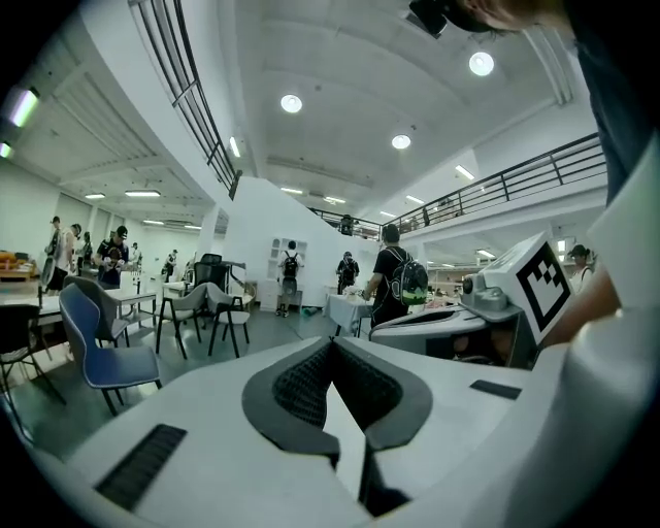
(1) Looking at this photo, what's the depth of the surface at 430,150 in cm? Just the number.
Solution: 441
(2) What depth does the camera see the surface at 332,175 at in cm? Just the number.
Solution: 721
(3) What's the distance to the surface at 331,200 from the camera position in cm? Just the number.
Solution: 925
